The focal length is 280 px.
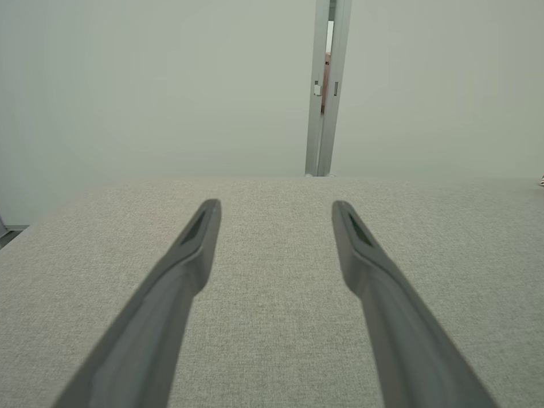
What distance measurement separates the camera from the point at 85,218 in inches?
15.56

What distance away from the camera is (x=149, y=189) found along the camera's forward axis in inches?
18.60

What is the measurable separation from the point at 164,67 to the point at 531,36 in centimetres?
94.6

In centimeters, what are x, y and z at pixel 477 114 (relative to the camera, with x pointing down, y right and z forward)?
(-25.5, 58.5, 77.9)

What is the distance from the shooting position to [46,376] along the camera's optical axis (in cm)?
20.5

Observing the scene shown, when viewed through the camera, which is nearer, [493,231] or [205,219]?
[205,219]

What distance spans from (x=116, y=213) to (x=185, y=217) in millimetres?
110

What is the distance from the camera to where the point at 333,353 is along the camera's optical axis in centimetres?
22.5

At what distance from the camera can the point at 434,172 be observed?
0.87m

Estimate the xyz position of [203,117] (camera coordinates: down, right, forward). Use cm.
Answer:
(-23.9, -18.7, 75.5)

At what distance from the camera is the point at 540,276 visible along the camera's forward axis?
293 mm

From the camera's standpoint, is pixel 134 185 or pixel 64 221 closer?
pixel 64 221

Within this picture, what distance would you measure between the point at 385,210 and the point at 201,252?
0.37m

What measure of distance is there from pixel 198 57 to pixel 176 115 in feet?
0.53

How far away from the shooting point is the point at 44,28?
0.62 meters

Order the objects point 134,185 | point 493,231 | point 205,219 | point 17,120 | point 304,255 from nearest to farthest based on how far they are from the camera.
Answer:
point 205,219 → point 304,255 → point 493,231 → point 134,185 → point 17,120

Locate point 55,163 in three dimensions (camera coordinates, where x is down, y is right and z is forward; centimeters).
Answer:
(-12.2, -64.3, 79.7)

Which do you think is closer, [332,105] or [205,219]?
[205,219]

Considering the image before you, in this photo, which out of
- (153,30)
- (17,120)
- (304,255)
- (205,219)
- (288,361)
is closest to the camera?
(205,219)

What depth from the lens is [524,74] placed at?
72.7 cm

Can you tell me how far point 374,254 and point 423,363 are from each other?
0.107 feet

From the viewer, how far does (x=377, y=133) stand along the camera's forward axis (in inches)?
31.38
